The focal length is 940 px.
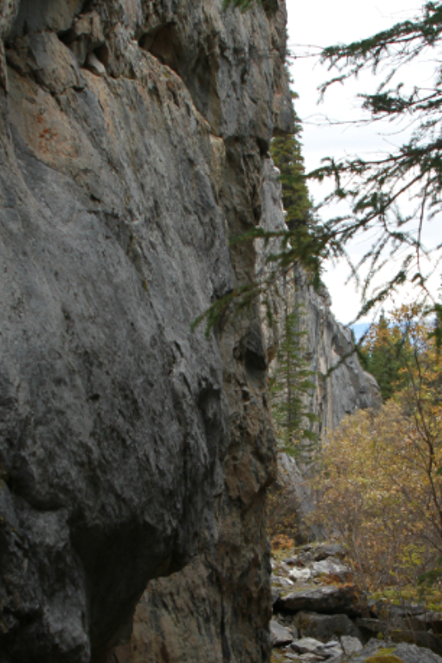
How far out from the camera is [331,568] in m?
22.5

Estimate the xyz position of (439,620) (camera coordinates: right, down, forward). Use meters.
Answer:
(4.09, 5.40, 16.92)

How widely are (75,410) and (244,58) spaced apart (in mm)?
8527

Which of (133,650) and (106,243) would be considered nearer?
(106,243)

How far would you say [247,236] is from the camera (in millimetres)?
6247

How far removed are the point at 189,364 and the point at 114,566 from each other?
197 centimetres

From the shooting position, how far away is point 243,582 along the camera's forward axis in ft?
43.1

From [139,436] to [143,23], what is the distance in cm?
493

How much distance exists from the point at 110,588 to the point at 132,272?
2.41m

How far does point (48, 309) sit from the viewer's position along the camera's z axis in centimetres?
599

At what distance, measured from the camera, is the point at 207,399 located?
8.55 meters

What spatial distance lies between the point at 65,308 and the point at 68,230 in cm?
69

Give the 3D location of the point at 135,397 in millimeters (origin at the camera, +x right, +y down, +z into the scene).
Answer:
(-615, 485, 6781)

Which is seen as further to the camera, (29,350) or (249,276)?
(249,276)

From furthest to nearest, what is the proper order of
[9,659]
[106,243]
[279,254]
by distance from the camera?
[106,243] → [279,254] → [9,659]

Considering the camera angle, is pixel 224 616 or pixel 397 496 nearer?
pixel 224 616

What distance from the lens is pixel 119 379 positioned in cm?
662

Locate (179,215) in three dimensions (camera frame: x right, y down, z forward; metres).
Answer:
(-0.38, -1.07, 9.03)

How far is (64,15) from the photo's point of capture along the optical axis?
7.72m

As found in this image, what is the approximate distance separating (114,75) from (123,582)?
4.35 m

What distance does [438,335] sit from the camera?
4.83 m

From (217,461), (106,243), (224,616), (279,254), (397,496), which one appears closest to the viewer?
(279,254)

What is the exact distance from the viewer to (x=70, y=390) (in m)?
5.98
